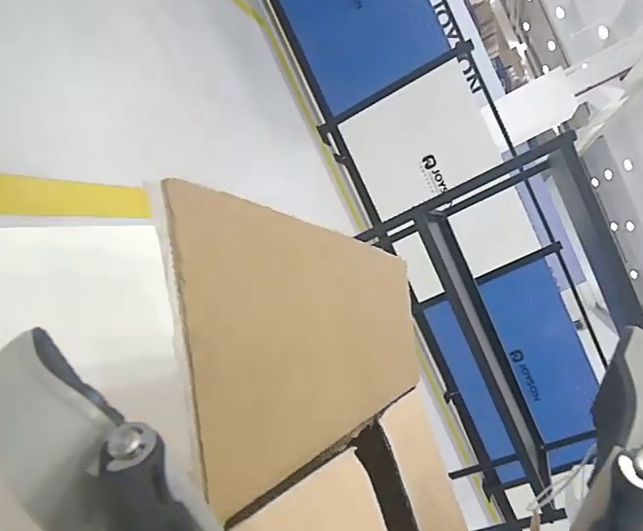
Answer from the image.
What's the depth to the spot at [638, 220], in metres?
roughly 5.90 m
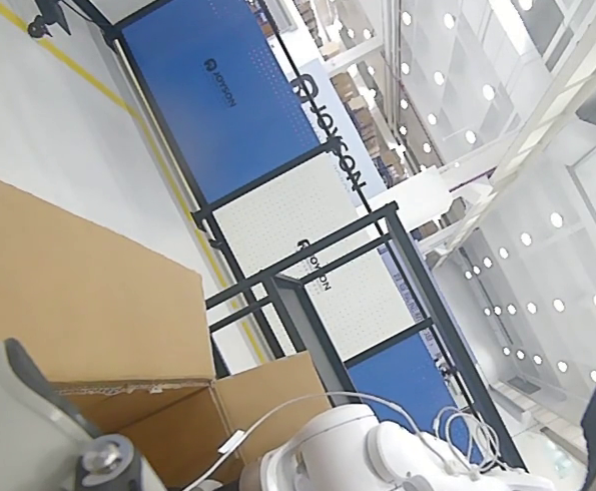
What's the depth to the spot at [175, 17], in metres?
roughly 3.73 m
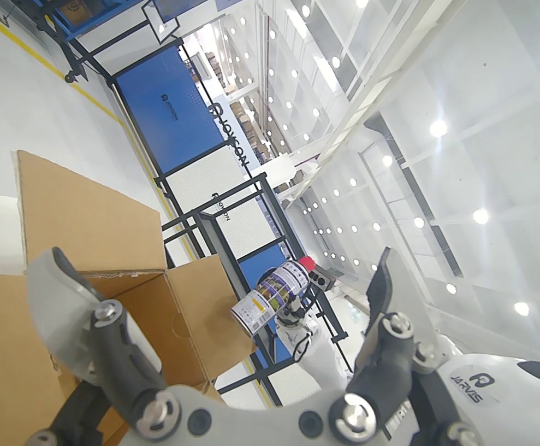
What's the depth to the spot at [440, 405], in metres?
roughly 0.07 m
